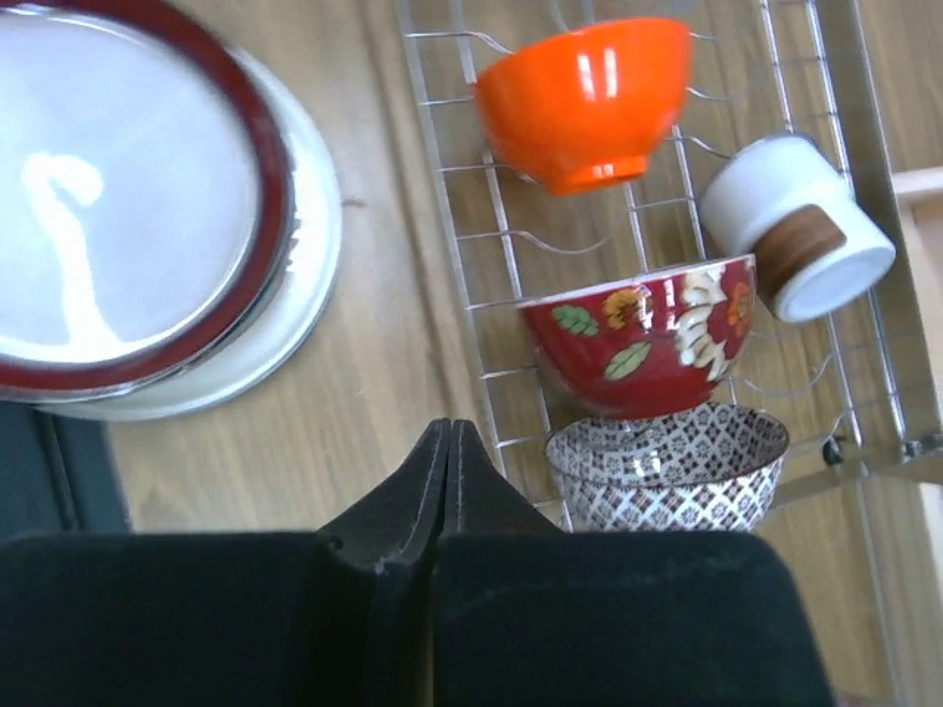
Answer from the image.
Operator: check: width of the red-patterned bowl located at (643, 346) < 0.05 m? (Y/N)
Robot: N
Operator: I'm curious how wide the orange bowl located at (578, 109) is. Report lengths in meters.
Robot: approximately 0.068 m
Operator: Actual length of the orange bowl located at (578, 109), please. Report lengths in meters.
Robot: approximately 0.097 m
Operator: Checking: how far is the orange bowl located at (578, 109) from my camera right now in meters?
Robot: approximately 0.258 m
